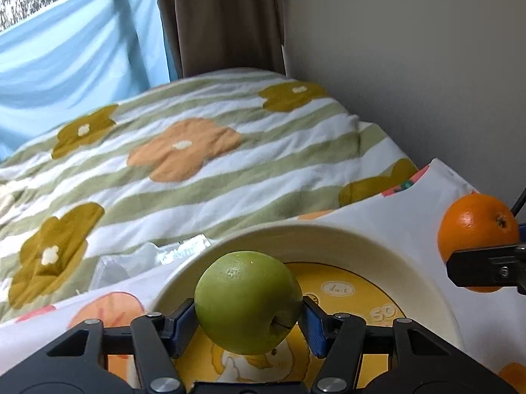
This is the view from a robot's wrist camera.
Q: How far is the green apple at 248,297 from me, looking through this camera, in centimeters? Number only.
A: 11.8
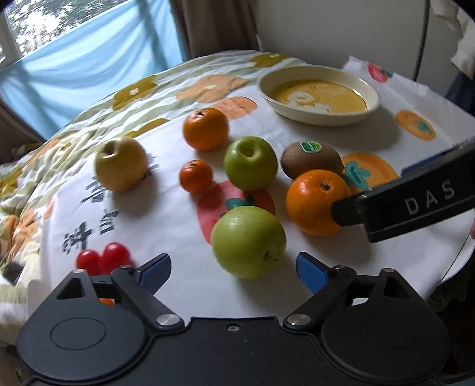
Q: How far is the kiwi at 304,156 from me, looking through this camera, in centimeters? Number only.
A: 19.6
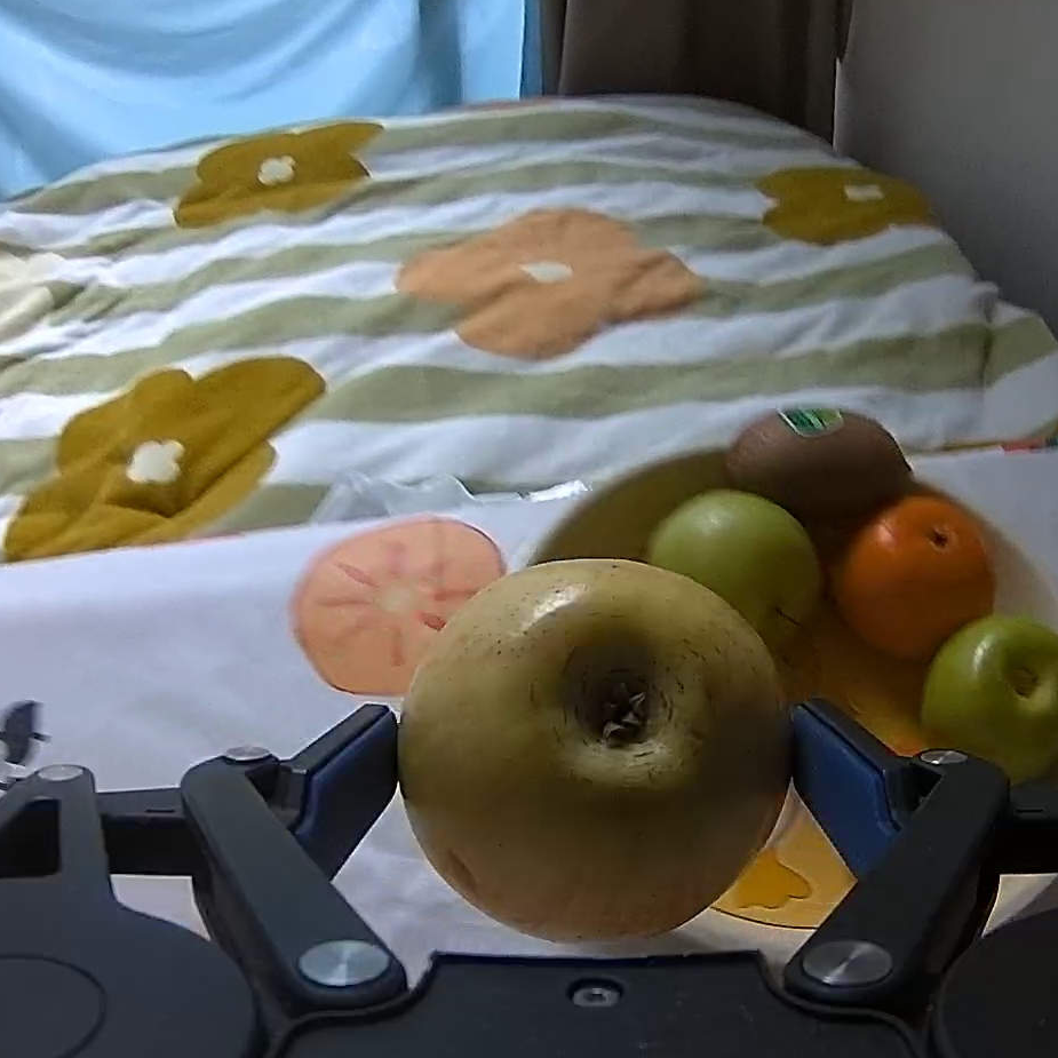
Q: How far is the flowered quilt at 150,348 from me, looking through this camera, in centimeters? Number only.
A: 74.5
